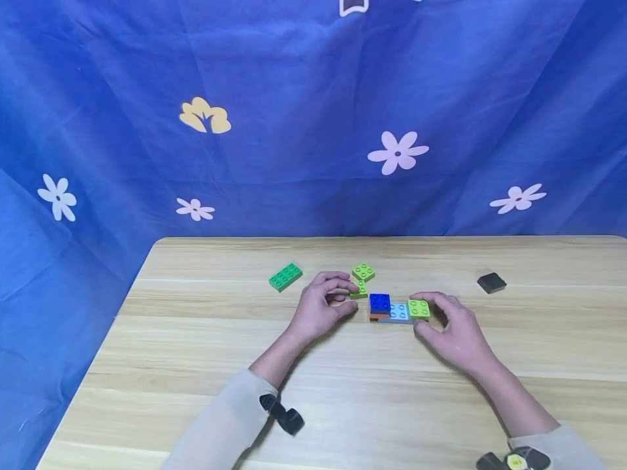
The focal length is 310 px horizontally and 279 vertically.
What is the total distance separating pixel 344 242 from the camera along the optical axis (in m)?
0.681

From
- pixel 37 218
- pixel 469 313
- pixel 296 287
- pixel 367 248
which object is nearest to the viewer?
pixel 37 218

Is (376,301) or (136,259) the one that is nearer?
(376,301)

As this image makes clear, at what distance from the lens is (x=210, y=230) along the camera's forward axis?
26.72 inches

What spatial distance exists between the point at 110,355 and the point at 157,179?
1.185ft

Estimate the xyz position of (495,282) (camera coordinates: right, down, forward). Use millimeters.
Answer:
(329, 96, 585)

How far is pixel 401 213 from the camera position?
24.52 inches

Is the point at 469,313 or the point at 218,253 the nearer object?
the point at 469,313

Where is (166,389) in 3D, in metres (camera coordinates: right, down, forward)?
(-0.237, 0.277, 0.484)

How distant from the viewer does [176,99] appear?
401 mm

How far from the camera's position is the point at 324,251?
671 millimetres

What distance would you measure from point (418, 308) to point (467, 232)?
0.262m

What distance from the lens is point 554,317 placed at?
0.559 meters

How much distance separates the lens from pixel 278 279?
59.9cm

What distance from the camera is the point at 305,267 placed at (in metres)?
0.645

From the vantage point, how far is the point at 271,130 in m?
0.436

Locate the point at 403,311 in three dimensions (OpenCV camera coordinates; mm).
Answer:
(155, 147, 545)

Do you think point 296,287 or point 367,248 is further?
point 367,248

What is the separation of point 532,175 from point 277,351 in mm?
524

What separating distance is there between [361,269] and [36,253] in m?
0.519

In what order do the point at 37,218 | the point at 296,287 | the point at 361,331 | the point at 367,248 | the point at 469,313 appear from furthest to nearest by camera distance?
the point at 367,248 > the point at 296,287 > the point at 361,331 > the point at 469,313 > the point at 37,218

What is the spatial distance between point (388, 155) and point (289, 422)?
1.496ft

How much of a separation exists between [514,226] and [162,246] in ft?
2.488
